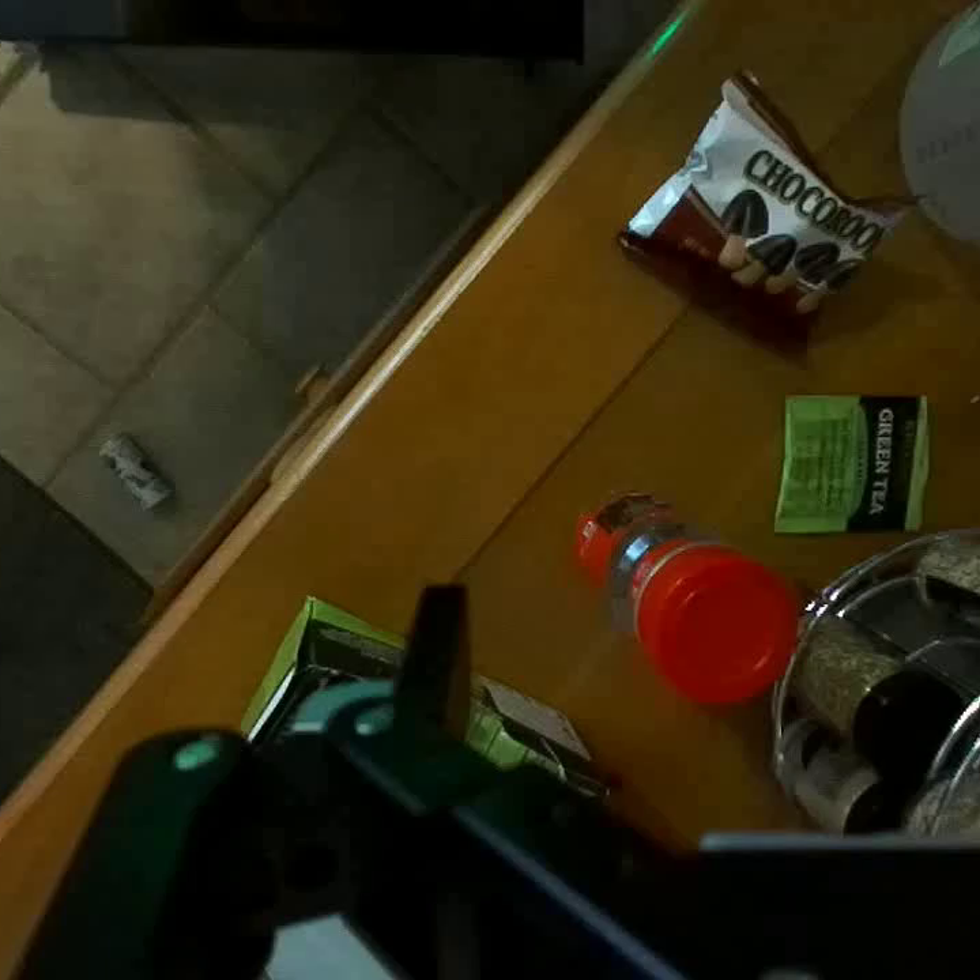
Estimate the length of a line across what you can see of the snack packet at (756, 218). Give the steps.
Physical size: about 8.6 cm
Edges: (685, 162), (840, 285)
Apparent size = sqrt((840 - 685)^2 + (285 - 162)^2) = 198 px
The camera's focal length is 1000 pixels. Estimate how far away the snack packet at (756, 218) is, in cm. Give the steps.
Distance from the camera = focal length * physical size / apparent size = 1000 * 8.6 / 198 = 43.4 cm
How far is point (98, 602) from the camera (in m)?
1.318
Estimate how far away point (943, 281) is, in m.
0.476
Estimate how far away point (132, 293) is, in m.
1.247
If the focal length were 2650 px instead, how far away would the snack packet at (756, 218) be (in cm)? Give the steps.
Distance from the camera = focal length * physical size / apparent size = 2650 * 8.6 / 198 = 115.1 cm
